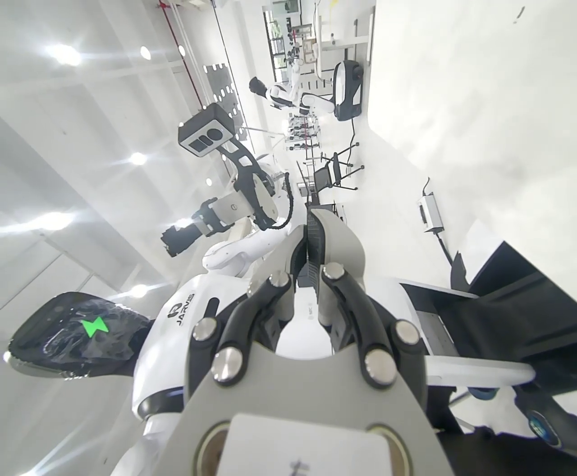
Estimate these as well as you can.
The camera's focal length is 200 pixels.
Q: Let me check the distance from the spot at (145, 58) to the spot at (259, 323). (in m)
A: Measured in 3D, the distance from the spot at (145, 58) to the spot at (259, 323) is 7.65 metres.
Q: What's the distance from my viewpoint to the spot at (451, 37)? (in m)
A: The spot at (451, 37) has a depth from the camera of 0.29 metres.
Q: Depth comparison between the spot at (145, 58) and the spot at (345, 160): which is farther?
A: Between the spot at (345, 160) and the spot at (145, 58), the one that lies farther from the camera is the spot at (145, 58).
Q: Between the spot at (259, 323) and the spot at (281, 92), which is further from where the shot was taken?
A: When the spot at (281, 92) and the spot at (259, 323) are compared by camera distance, the farther is the spot at (281, 92).
